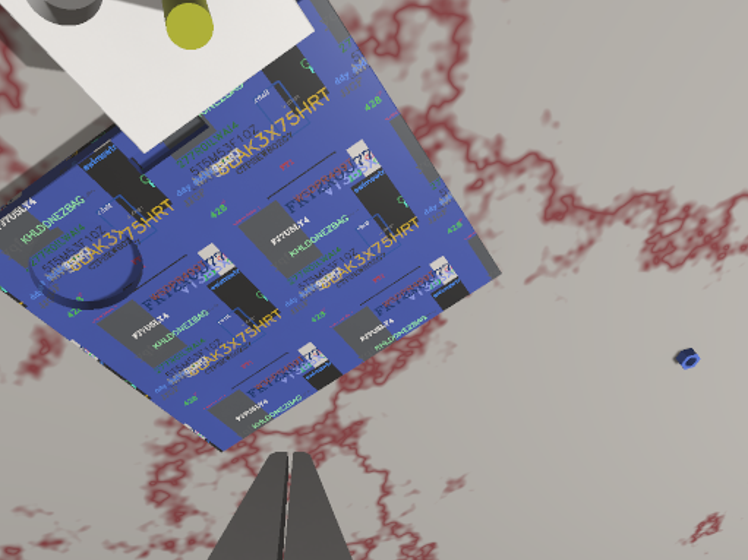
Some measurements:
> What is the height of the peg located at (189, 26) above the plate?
3.1 cm
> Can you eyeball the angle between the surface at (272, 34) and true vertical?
90 deg
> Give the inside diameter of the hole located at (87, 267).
4.9 cm
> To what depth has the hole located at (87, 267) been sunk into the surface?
0.7 cm
